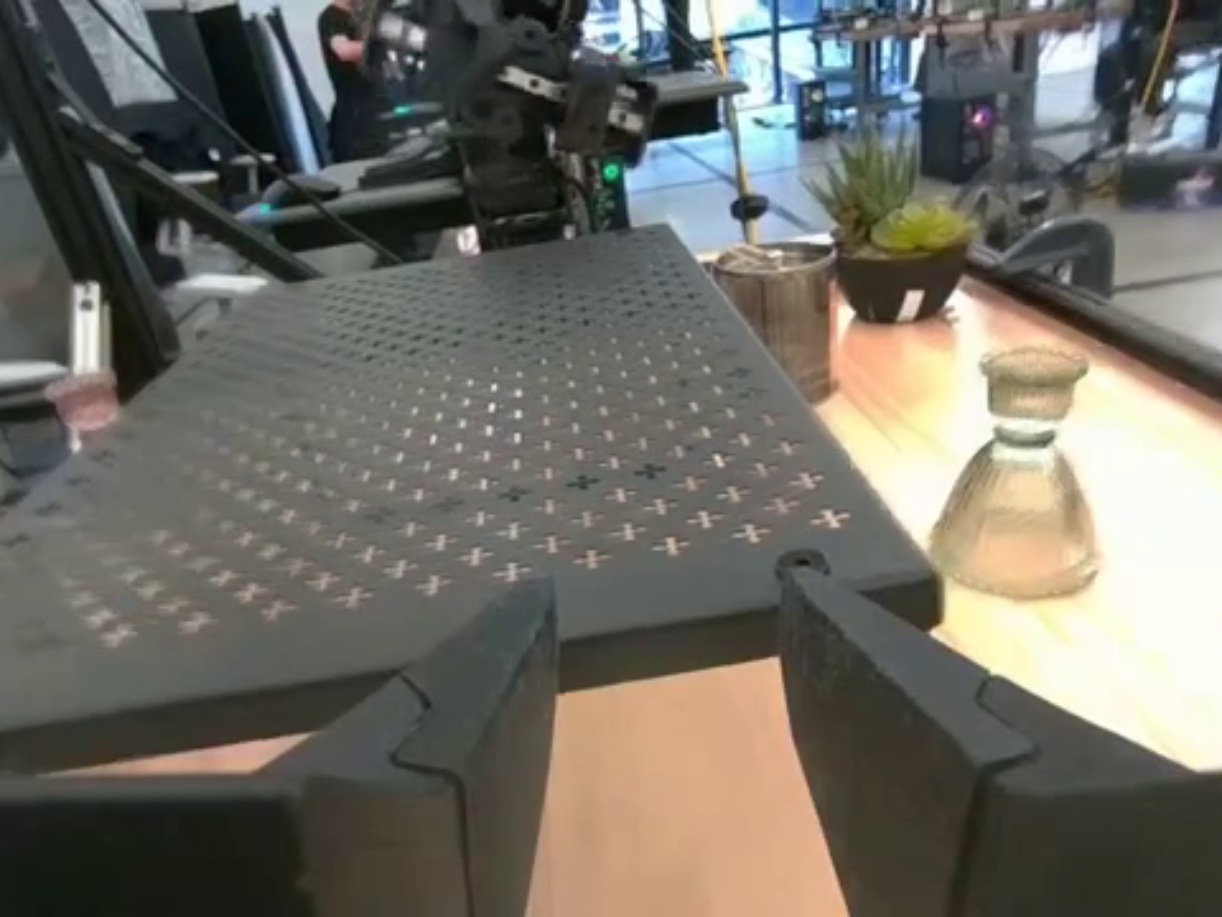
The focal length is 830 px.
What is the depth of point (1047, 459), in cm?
33.9
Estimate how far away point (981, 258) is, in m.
0.687
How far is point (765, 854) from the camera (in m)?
0.250
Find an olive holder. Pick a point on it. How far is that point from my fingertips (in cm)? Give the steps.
Where the fingertips would meet: at (677, 604), depth ≈ 10.9 cm
Olive holder: at (1019, 513), depth ≈ 34.1 cm
Ahead = object depth - fingertip depth = 34.1 - 10.9 = 23.2 cm
Right of the fingertips ≈ 16.5 cm
Down from the fingertips ≈ 0.2 cm
Total distance = √(ahead² + right² + down²) = √(23.2² + 16.5² + 0.2²) = 28.5 cm
